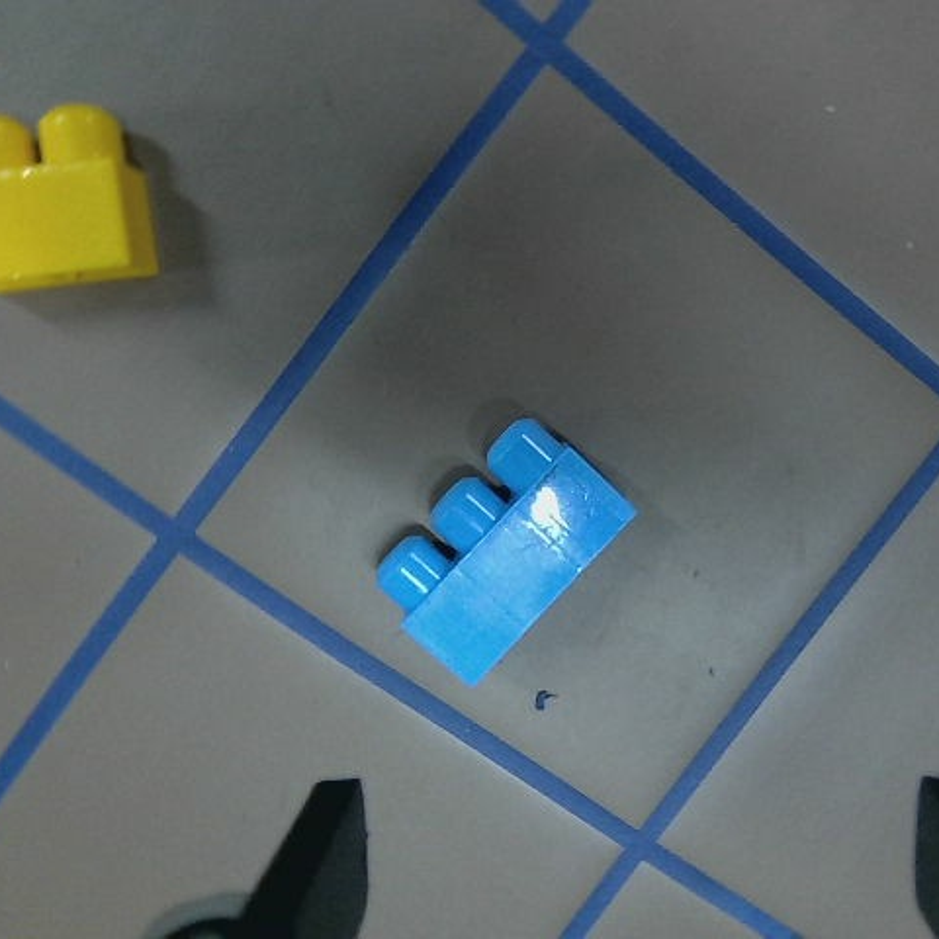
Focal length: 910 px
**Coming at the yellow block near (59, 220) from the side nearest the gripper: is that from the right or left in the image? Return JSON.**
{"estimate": "right"}

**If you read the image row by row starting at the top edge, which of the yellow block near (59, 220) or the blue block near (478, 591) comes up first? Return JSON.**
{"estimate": "the yellow block"}

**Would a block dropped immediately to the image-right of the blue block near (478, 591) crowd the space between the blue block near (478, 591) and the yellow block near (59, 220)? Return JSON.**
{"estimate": "no"}

